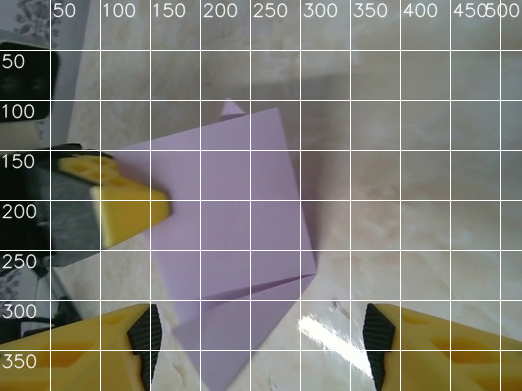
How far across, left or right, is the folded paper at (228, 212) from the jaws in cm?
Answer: Left by 1.8 centimeters.
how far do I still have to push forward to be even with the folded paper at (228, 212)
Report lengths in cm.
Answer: 9.1 centimeters.
